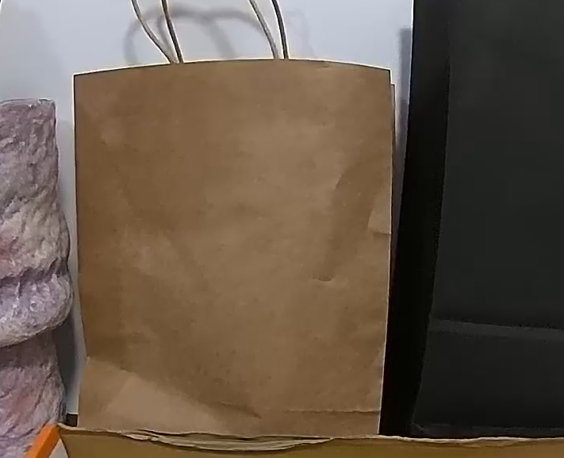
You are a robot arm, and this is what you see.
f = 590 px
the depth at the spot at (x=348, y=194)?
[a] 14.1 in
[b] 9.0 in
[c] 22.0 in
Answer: a
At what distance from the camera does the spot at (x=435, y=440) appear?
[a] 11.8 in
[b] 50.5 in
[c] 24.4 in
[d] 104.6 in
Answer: a
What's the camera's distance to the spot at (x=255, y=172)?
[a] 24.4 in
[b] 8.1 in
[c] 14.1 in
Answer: c
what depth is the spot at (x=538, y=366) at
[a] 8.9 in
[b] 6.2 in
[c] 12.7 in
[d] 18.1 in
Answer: c
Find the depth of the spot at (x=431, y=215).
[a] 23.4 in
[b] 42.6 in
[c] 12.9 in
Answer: c
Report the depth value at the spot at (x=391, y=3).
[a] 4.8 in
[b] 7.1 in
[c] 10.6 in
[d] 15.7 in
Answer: d
